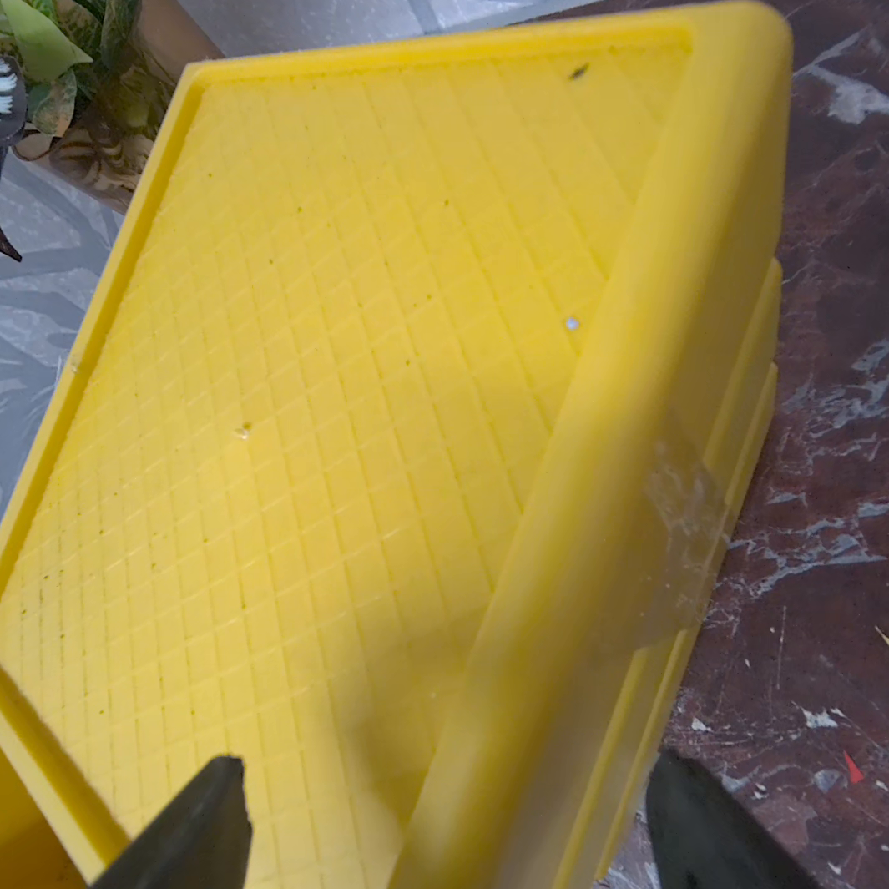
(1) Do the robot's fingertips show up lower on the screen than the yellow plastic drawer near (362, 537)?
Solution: yes
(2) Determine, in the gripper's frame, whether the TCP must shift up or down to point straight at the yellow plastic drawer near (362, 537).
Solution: up
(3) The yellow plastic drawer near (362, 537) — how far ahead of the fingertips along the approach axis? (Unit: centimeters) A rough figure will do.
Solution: 4
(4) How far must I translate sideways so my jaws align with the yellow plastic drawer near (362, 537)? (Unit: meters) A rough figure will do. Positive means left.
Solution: +0.02
